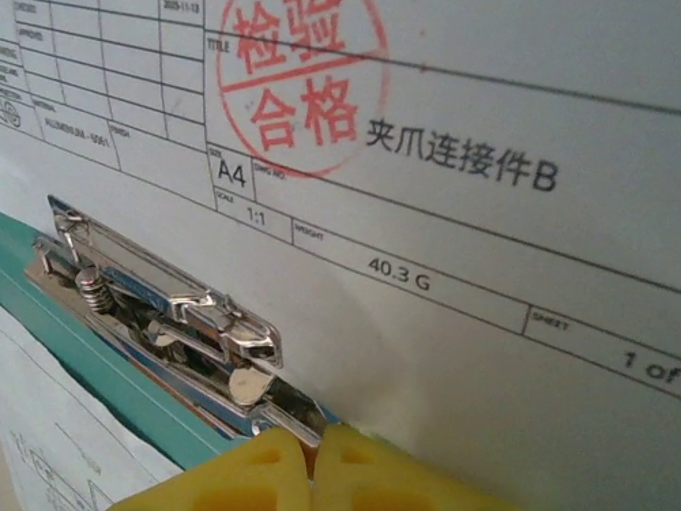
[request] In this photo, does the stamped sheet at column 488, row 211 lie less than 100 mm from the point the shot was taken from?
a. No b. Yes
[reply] b
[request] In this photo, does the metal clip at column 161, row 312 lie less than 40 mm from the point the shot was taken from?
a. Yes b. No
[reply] b
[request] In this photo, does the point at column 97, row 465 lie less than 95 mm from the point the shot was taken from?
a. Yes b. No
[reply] b
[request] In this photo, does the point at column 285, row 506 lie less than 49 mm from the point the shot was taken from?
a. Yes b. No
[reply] b
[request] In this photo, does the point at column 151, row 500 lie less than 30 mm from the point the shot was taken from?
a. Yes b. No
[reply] b
